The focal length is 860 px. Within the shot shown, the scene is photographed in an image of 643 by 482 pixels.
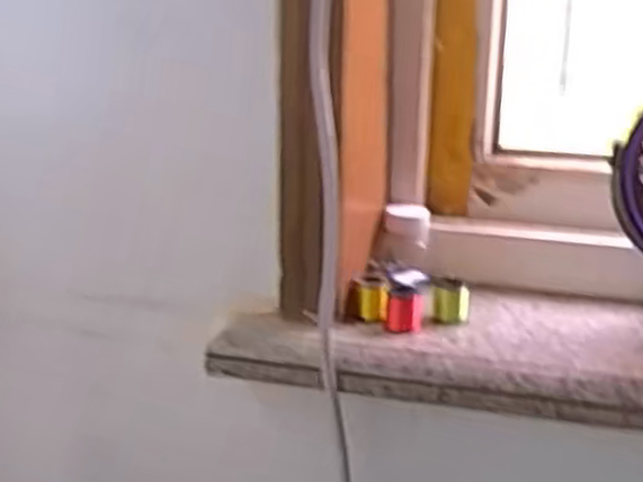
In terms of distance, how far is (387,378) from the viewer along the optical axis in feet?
1.974

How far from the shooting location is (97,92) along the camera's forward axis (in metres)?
0.824

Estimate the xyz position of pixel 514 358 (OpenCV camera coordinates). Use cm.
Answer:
(13.6, 8.2, 59.7)

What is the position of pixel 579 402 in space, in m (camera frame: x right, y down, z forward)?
(0.172, 0.106, 0.562)

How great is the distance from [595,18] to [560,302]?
0.957 feet

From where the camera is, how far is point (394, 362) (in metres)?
0.598

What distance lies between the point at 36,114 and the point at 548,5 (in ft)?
1.632

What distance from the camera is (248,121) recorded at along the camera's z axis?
856 mm

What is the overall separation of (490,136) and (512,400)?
0.916 ft

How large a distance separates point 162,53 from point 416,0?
271 mm

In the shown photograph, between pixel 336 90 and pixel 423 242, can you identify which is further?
pixel 423 242

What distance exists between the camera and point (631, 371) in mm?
575

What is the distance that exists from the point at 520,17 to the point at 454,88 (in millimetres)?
111

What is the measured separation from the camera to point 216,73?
0.841 m

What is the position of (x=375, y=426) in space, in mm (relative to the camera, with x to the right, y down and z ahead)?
(44, 144, 675)

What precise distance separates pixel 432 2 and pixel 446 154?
134mm

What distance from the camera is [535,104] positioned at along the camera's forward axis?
810 mm

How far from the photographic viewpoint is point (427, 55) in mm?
702

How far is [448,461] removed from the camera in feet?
2.271
